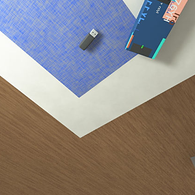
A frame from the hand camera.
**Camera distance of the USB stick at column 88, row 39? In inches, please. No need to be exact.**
It's about 13 in away.

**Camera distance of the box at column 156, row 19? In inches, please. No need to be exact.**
It's about 12 in away.

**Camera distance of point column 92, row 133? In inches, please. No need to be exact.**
It's about 67 in away.

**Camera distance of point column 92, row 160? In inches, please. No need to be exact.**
It's about 77 in away.

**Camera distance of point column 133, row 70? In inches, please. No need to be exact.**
It's about 15 in away.

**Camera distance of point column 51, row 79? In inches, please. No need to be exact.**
It's about 16 in away.

